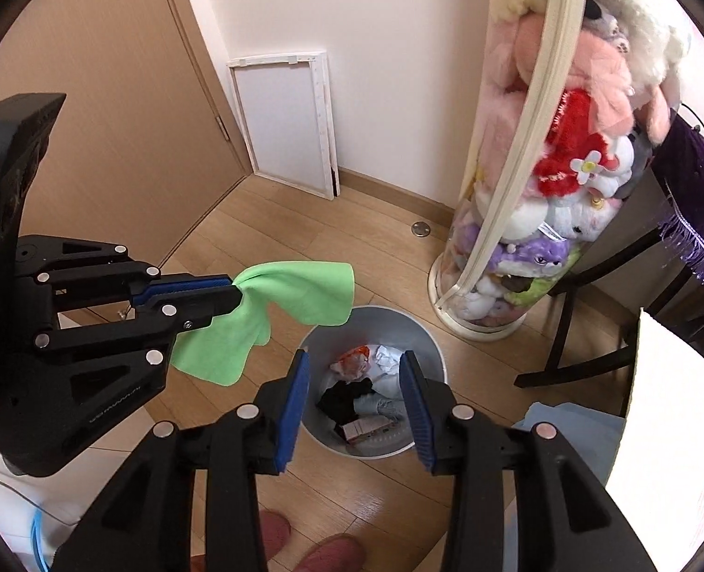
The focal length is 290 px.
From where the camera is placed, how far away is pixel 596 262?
20.93 inches

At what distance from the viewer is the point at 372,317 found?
18.46 inches

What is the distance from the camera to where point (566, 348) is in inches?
24.23

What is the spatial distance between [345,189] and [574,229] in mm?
759

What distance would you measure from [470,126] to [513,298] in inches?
15.29

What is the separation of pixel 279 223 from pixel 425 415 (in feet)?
2.972

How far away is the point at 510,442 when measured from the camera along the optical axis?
0.213 ft

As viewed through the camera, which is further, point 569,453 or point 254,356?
point 254,356

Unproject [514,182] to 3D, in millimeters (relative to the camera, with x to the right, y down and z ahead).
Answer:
(199, -128, 295)

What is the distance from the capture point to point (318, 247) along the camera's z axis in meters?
0.847

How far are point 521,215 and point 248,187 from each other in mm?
990

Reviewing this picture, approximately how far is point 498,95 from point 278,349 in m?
0.706

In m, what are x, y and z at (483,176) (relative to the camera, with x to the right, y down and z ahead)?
(0.189, -0.157, 0.358)

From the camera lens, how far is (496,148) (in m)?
0.303

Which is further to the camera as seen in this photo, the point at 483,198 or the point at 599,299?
the point at 599,299

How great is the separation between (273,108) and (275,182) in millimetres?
317

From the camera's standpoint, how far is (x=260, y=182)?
1031 millimetres

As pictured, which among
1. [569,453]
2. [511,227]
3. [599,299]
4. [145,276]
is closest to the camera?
[569,453]

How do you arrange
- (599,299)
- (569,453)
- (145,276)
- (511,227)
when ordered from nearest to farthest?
(569,453) < (145,276) < (511,227) < (599,299)

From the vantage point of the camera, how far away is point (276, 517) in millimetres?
485

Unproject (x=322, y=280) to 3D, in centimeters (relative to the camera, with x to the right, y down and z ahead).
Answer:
(-1.7, -0.3, 16.9)

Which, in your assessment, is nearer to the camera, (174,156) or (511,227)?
(511,227)

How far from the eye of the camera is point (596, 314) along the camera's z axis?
0.637 metres
